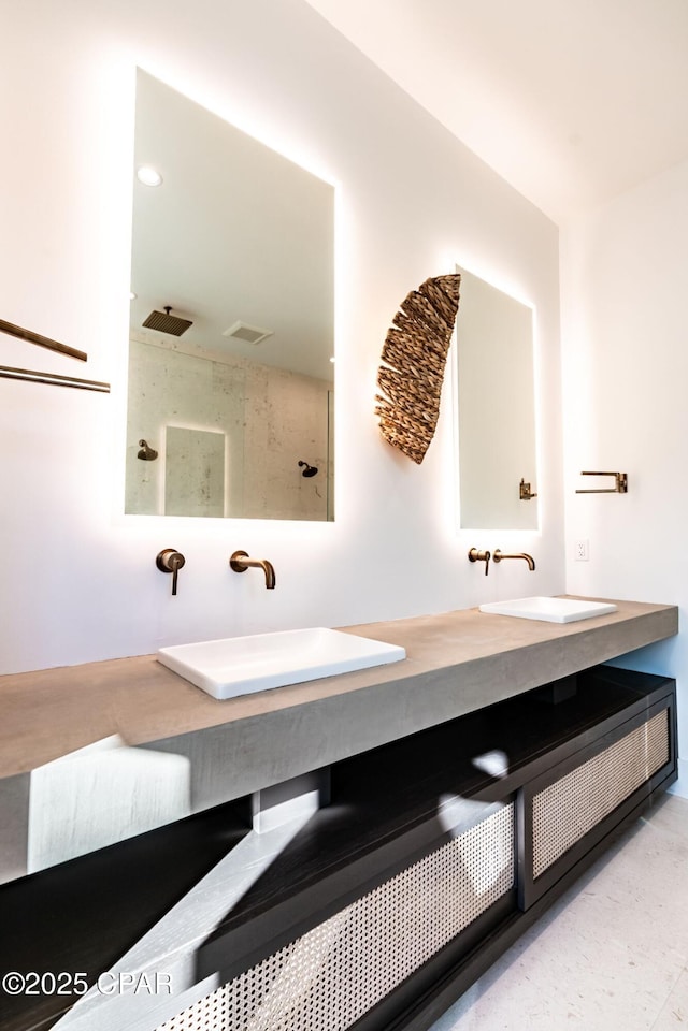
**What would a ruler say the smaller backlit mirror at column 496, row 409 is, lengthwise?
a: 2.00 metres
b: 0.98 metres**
b

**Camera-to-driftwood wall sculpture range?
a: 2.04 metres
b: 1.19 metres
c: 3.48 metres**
a

